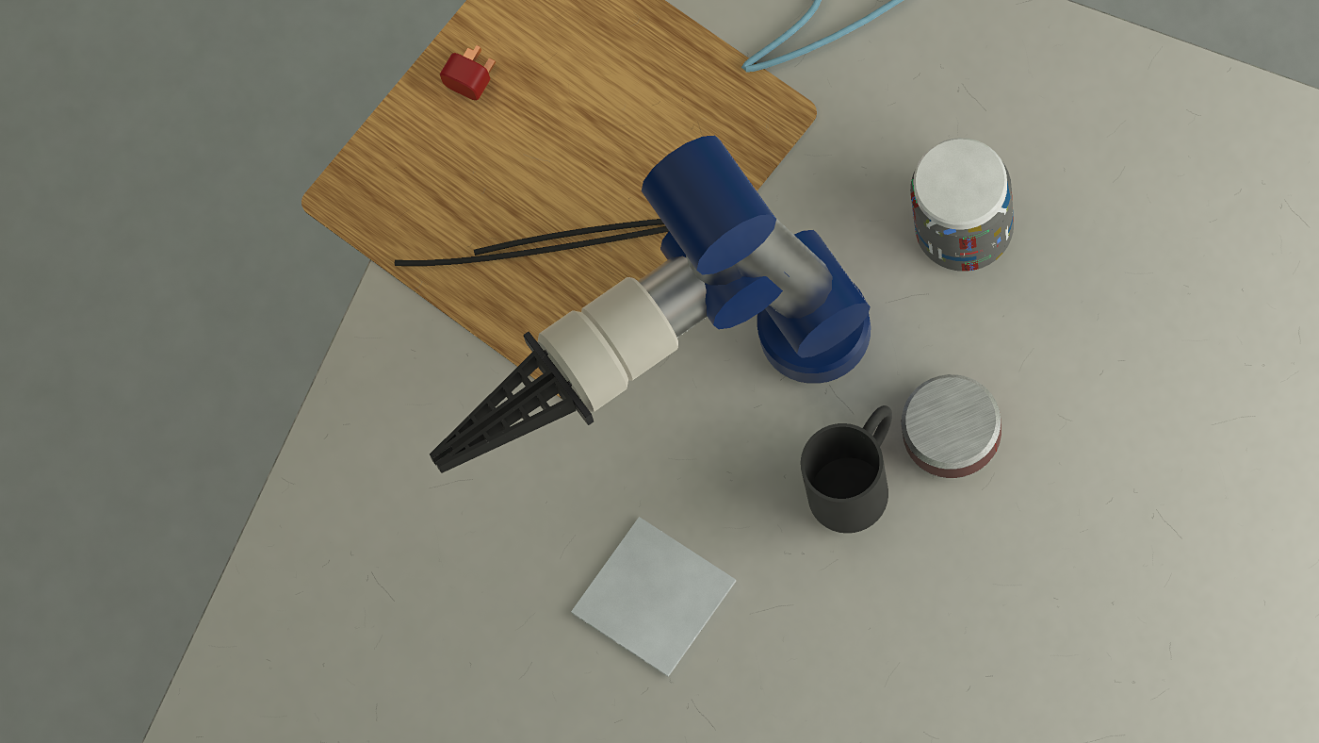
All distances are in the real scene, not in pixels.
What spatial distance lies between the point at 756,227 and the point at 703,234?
4.6 centimetres

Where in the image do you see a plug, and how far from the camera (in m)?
[466,74], 3.903 m

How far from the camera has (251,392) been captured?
4.861 metres

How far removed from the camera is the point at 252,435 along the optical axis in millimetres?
4845

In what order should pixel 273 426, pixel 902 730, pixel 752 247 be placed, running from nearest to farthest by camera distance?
1. pixel 752 247
2. pixel 902 730
3. pixel 273 426

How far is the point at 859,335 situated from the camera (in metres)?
3.790

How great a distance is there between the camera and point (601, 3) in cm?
394.9

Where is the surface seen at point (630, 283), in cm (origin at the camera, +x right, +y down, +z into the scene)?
(-2.3, -7.2, 357.2)

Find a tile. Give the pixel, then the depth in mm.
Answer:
[653, 596], 3764 mm

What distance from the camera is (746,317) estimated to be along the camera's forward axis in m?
3.615

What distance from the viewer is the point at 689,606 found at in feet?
12.330

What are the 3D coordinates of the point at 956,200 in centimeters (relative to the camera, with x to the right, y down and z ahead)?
(25.3, -14.5, 373.7)

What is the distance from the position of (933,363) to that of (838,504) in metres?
0.189

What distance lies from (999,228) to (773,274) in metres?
0.287

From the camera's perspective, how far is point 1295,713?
3681mm

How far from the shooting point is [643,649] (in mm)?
3750

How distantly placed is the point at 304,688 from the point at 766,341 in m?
0.496

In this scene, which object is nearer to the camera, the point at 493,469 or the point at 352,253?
the point at 493,469
